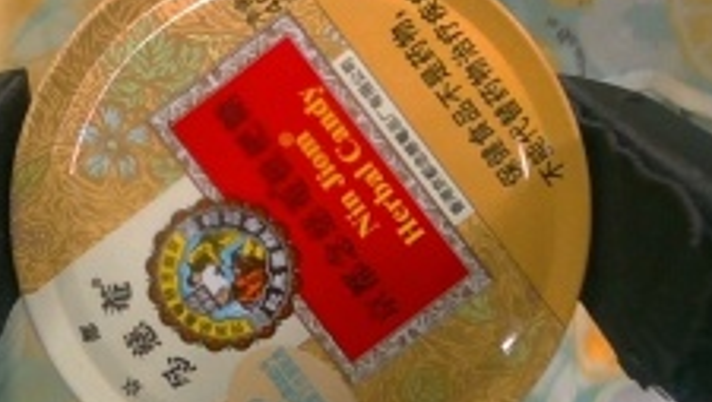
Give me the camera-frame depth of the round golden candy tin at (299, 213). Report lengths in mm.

75 mm

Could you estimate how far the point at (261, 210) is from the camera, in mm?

75 mm

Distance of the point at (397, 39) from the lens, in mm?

76 mm

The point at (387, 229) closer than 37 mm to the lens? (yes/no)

no

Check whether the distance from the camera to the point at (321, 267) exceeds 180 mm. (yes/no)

no

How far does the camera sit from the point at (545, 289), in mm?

81 mm

